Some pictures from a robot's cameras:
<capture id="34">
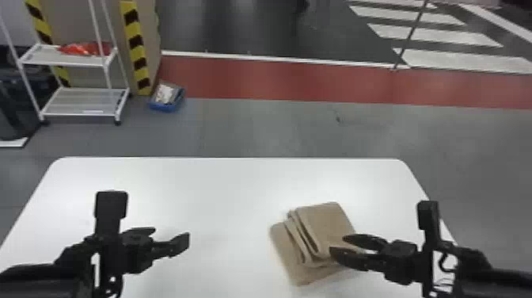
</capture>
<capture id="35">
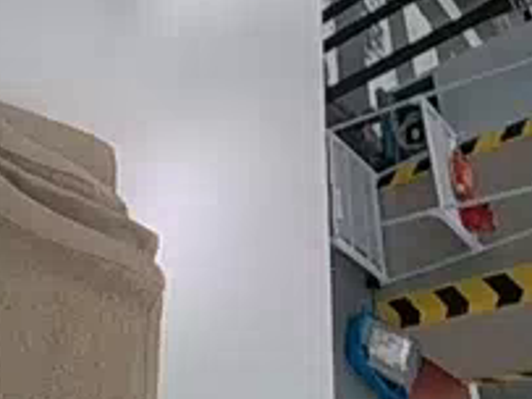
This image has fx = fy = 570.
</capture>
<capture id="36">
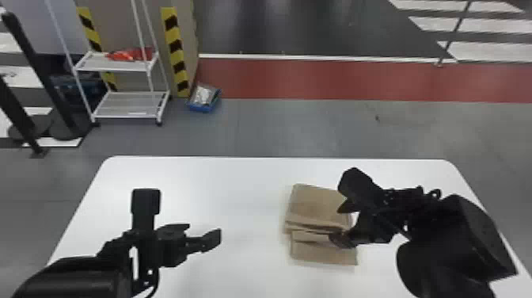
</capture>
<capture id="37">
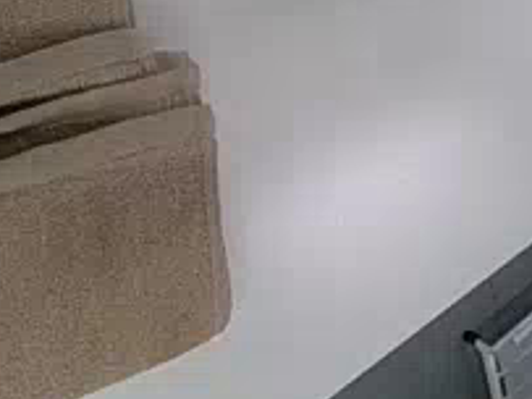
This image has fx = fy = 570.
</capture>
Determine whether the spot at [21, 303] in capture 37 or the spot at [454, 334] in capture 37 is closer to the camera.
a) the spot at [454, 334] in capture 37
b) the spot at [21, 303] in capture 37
b

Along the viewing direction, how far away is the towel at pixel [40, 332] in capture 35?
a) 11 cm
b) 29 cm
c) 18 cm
b

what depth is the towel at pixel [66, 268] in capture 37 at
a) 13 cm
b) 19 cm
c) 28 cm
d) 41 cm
c

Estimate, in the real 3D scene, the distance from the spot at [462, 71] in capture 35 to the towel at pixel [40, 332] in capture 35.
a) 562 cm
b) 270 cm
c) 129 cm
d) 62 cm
b

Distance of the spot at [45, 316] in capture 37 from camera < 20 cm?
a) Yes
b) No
b

